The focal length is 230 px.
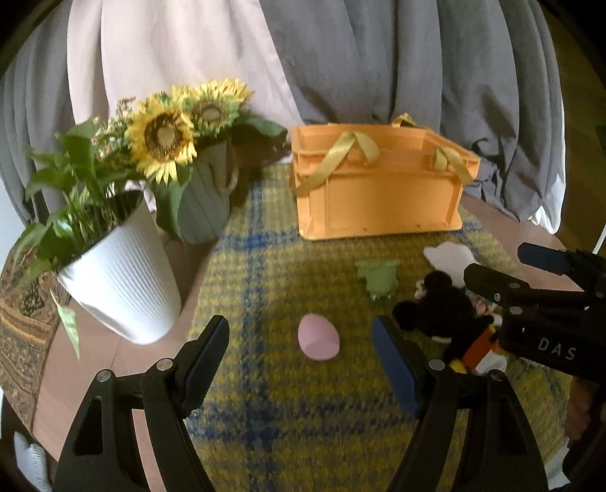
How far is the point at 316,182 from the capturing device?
282 mm

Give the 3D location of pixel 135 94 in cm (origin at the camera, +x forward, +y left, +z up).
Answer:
(27.2, 31.0, 30.8)

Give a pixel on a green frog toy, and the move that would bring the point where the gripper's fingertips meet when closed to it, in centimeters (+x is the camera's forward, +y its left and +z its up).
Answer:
(377, 274), offset (12.6, -8.9, 1.5)

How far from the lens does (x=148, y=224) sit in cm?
20.0

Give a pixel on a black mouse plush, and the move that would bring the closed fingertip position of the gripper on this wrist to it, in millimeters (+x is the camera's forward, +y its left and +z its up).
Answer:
(443, 306), offset (64, -140, -13)

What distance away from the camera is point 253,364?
0.703ft

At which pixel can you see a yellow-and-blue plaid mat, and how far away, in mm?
(288, 408), 179 mm

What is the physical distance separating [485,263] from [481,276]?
255 millimetres

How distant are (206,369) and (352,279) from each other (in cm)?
23.9

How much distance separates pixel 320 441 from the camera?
153 millimetres

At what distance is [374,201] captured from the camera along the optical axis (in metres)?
0.32

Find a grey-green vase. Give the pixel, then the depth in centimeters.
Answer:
(200,204), 32.8 centimeters

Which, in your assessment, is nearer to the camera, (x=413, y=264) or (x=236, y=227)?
(x=413, y=264)

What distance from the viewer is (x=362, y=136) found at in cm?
24.7

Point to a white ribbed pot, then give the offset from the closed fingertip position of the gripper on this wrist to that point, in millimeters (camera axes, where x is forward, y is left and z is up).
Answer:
(117, 280), offset (35, 167, 14)

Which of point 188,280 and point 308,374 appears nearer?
point 308,374

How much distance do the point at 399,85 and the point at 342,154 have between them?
0.28 metres

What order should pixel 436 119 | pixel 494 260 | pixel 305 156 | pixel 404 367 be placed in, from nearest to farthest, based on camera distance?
1. pixel 404 367
2. pixel 305 156
3. pixel 494 260
4. pixel 436 119

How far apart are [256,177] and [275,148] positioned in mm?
73

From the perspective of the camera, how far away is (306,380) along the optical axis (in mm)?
199

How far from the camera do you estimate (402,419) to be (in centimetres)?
15.8

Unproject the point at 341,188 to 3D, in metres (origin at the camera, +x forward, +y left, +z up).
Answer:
(0.300, -0.056, 0.093)

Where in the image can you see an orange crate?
(379,197)
